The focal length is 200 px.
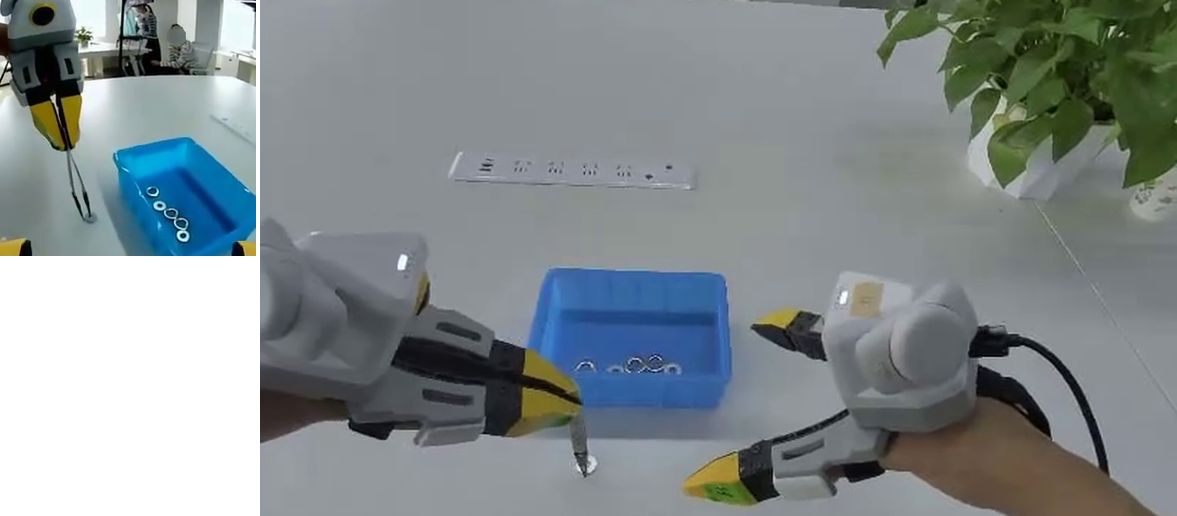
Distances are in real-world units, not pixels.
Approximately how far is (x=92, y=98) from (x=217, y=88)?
0.519 m

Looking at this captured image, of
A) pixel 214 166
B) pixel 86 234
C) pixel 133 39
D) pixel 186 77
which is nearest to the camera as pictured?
pixel 86 234

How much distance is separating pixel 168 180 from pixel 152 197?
4.2 centimetres

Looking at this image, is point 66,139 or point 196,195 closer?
point 66,139

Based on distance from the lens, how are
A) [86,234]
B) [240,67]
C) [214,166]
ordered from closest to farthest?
[86,234] → [214,166] → [240,67]

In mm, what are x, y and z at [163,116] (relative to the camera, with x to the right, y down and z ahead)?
(88, -30, 492)

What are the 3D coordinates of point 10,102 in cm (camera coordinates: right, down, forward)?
(-41.3, -10.0, 61.6)

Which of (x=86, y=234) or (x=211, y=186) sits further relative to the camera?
(x=211, y=186)

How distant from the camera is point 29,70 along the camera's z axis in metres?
0.184

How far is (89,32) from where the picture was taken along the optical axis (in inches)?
116.81

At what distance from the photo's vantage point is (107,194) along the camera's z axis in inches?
10.14

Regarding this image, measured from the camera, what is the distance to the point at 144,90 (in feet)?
2.259

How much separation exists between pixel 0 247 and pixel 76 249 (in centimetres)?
9.4

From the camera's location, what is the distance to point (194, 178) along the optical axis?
0.275 m

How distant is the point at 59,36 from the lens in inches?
7.82

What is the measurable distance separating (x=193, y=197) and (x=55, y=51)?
0.250 meters

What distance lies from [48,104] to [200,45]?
8.379 feet

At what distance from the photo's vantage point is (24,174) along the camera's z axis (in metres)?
0.287

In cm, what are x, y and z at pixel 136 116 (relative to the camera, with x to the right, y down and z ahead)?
(1.9, -2.9, 48.9)

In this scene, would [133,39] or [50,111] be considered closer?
[50,111]

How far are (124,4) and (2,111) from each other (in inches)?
68.69

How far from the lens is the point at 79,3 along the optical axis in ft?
11.127

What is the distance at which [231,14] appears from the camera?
403.0 cm
